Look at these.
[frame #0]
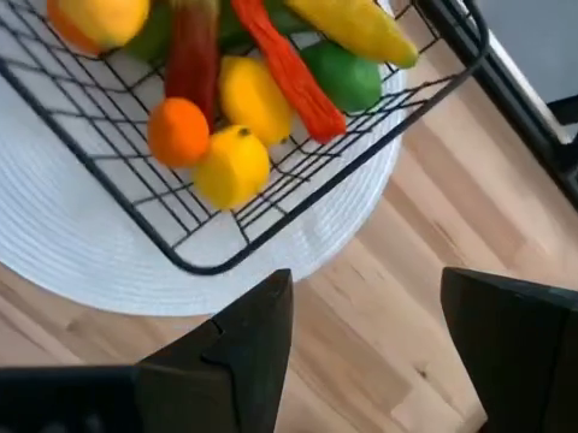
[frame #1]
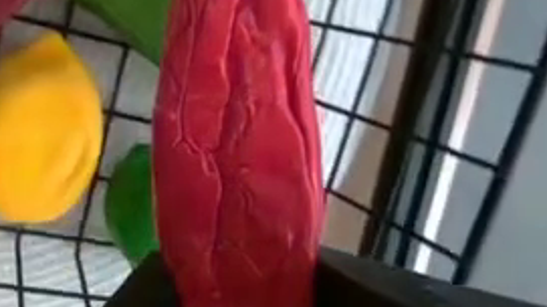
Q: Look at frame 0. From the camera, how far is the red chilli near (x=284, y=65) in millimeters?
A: 275 millimetres.
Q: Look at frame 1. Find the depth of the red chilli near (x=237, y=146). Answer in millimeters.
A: 87 millimetres.
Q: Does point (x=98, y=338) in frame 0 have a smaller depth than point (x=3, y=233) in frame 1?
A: No.
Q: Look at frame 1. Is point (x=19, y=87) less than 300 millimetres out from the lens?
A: Yes.
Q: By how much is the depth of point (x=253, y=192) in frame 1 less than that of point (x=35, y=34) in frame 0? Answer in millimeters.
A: 219 millimetres.
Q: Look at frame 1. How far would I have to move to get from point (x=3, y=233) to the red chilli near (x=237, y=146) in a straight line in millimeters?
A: 211 millimetres.
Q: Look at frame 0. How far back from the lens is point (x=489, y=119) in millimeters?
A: 357 millimetres.
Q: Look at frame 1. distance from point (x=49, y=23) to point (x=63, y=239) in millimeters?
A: 92 millimetres.
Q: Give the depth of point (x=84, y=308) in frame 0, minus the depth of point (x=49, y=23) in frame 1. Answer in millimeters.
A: 72 millimetres.
